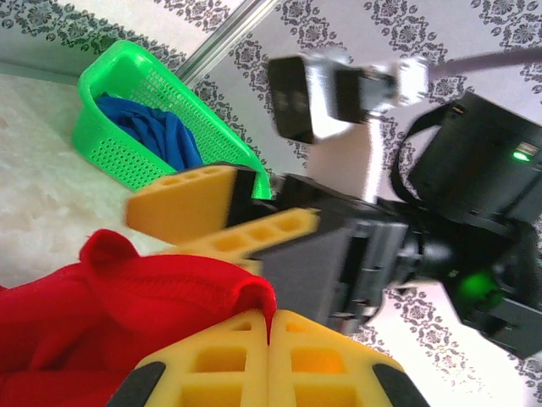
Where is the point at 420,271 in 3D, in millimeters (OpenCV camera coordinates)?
(91, 38, 195)

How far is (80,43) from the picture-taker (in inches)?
20.98

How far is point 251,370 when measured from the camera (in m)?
0.06

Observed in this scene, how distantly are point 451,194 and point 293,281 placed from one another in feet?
0.39

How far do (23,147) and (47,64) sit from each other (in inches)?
8.02

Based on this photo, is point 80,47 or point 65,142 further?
point 80,47

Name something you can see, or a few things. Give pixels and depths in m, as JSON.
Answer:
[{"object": "red cloth", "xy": [162, 297], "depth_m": 0.093}, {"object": "basket", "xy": [111, 144], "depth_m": 0.437}]

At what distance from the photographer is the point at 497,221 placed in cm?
18.4

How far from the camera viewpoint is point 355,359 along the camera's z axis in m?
0.07

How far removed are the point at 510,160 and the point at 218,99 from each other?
0.68 meters

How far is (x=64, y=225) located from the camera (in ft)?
1.30

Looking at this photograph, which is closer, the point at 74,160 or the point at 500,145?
the point at 500,145

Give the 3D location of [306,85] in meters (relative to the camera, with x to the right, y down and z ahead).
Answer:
(0.018, -0.053, 0.147)

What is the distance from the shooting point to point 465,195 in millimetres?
177

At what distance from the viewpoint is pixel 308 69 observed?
0.14m

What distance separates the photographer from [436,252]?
0.20 m

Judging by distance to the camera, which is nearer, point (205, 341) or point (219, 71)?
point (205, 341)

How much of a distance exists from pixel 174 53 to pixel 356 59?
0.37 m
